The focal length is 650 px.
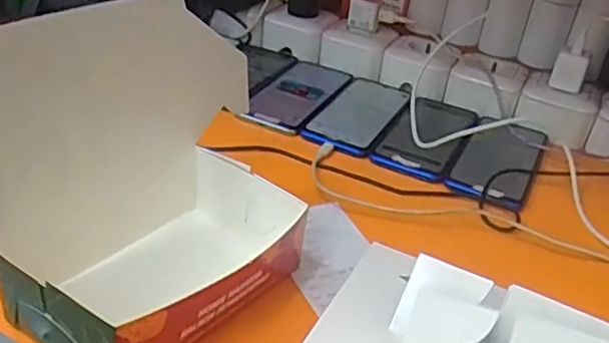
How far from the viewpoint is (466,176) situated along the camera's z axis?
61.7 centimetres

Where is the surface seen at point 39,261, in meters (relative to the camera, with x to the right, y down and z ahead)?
(-0.180, 0.061, 0.438)

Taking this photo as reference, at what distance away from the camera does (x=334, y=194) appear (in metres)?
0.586

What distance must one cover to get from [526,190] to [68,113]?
16.16 inches

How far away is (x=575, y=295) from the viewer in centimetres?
48.9

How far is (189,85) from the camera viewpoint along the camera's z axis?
18.95 inches

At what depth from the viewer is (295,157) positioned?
0.616 metres

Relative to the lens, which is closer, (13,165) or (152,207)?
(13,165)

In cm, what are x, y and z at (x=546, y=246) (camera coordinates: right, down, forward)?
(20.4, 6.3, 54.5)

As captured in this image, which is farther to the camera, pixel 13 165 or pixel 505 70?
pixel 505 70

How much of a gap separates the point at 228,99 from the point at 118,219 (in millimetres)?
127

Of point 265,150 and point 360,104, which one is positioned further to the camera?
point 360,104

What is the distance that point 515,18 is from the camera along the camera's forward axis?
79.8 centimetres

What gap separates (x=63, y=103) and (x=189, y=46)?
102 millimetres

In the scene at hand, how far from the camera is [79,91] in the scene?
0.419 meters

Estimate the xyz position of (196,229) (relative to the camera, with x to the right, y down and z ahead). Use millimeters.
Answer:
(-85, 45, 509)

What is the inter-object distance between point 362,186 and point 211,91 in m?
0.180

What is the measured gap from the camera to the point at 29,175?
0.412 m

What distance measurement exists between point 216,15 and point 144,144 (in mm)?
423

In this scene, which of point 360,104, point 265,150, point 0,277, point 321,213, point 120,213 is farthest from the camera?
point 360,104

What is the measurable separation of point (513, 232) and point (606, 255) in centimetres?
7.8

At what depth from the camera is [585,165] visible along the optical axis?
2.139ft

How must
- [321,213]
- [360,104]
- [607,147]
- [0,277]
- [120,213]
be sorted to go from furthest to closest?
[360,104]
[607,147]
[321,213]
[120,213]
[0,277]
